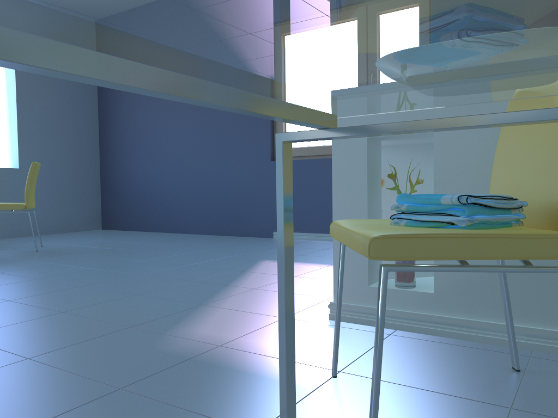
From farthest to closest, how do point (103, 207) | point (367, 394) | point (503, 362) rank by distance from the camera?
point (103, 207)
point (503, 362)
point (367, 394)

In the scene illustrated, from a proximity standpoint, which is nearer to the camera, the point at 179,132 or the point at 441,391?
the point at 441,391

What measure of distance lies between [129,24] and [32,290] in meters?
2.23

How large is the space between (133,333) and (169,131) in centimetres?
386

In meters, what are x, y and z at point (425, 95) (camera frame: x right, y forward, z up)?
(0.19, 0.64, 0.15)

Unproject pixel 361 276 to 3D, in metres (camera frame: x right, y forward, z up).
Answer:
(0.27, 1.62, -0.23)

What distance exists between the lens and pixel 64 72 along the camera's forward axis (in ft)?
1.28

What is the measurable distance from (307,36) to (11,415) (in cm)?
101

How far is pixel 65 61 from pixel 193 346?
1.15 meters

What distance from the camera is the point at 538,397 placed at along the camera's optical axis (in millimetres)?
1041

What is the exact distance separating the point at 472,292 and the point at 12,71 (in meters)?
5.14

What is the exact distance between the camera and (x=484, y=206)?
883 mm

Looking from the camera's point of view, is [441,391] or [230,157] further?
[230,157]

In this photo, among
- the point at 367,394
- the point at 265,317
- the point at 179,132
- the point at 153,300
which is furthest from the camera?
the point at 179,132

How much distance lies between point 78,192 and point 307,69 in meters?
5.59

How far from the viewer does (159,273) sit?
267 centimetres

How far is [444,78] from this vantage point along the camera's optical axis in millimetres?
543

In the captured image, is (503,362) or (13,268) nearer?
(503,362)

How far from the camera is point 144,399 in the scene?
3.47ft

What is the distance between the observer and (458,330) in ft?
4.72

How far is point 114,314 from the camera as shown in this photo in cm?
179

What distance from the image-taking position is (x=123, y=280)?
8.13 ft

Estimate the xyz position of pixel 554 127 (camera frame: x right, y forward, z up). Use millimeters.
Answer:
(548, 962, 162)
